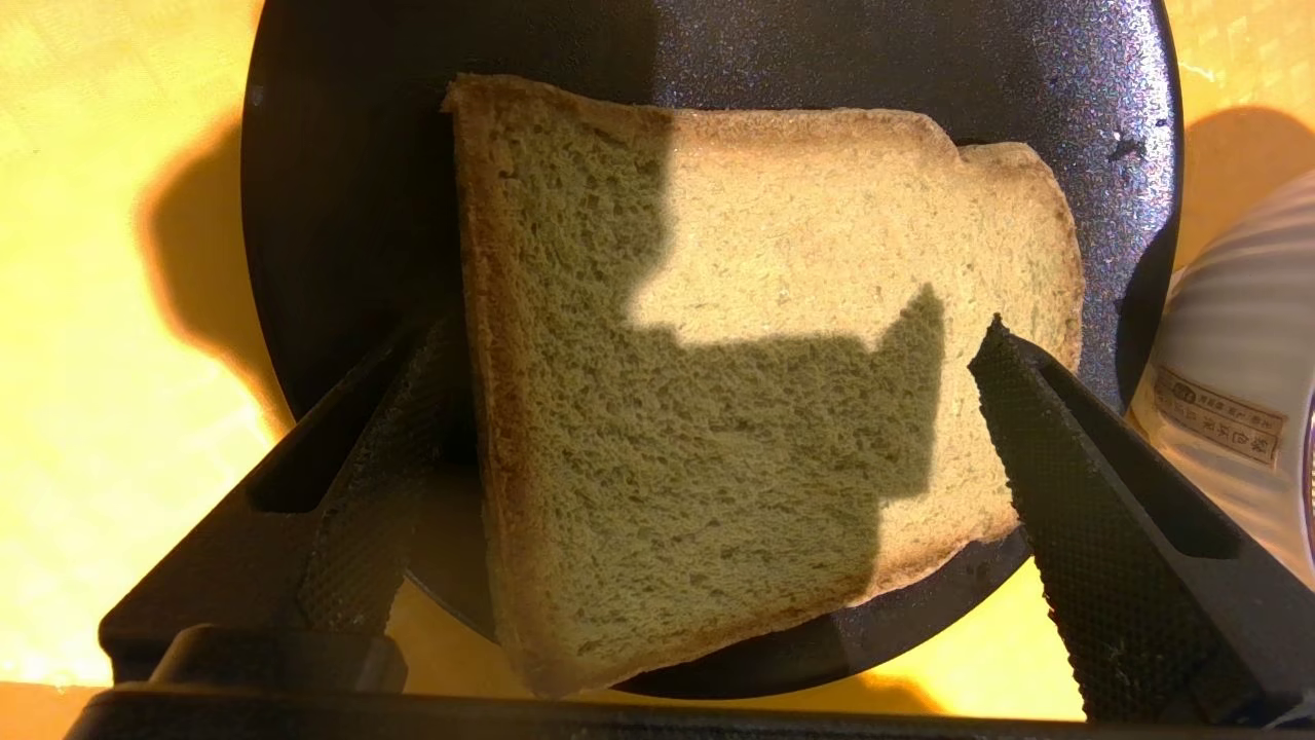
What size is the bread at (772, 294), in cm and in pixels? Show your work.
Physical size: about 10.4 cm
Opposite edges: (755, 111), (804, 619)
Size in pixels = sqrt((804 - 755)^2 + (619 - 111)^2) = 510 px
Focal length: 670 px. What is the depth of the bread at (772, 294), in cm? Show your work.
Distance = focal length * physical size / size in pixels = 670 * 10.4 / 510 = 13.7 cm
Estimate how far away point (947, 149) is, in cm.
13.8
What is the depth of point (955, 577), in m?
0.16
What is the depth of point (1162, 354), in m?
0.16
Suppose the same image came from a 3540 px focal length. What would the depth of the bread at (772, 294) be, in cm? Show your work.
Distance = focal length * physical size / size in pixels = 3540 * 10.4 / 510 = 72.2 cm
